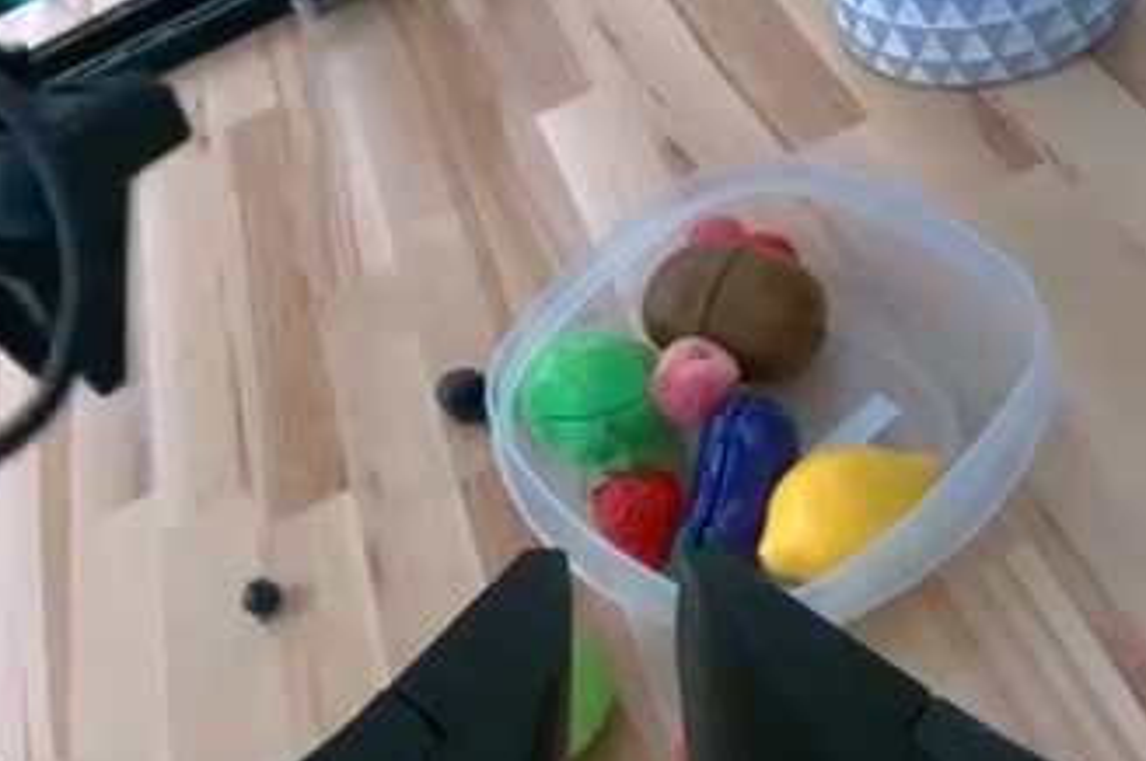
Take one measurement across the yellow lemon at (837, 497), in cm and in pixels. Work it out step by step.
True span ≈ 3.3 cm
Endpoints: (804, 455), (872, 540)
Span in pixels = √((872 - 804)² + (540 - 455)²) = 109 px
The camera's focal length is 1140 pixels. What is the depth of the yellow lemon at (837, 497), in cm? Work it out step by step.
Depth = focal length × true span / span in pixels = 1140 × 3.3 / 109 = 34.5 cm
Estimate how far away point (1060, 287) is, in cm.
40.9
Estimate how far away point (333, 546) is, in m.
0.451
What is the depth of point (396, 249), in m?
0.542
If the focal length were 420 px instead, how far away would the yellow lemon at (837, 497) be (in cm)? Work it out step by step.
Depth = focal length × true span / span in pixels = 420 × 3.3 / 109 = 12.7 cm
